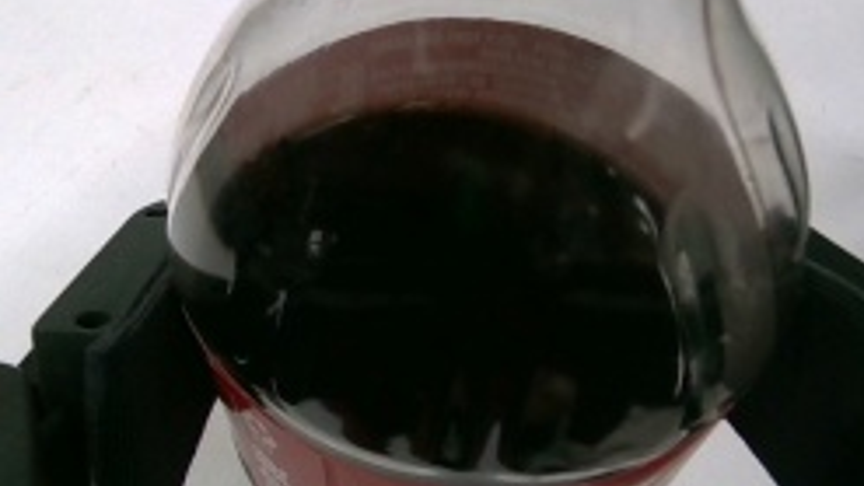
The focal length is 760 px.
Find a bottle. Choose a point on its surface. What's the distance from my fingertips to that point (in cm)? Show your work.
Where the fingertips would meet: at (467, 288), depth ≈ 11.4 cm
Bottle: at (487, 176), depth ≈ 6.6 cm
Ahead = object depth - fingertip depth = 6.6 - 11.4 = -4.8 cm
Right of the fingertips ≈ -0.2 cm
Down from the fingertips ≈ -1.3 cm
Total distance = √(ahead² + right² + down²) = √((-4.8)² + (-0.2)² + (-1.3)²) = 5.0 cm
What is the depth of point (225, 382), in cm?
8.3
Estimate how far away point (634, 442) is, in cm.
7.3
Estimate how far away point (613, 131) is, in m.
0.066
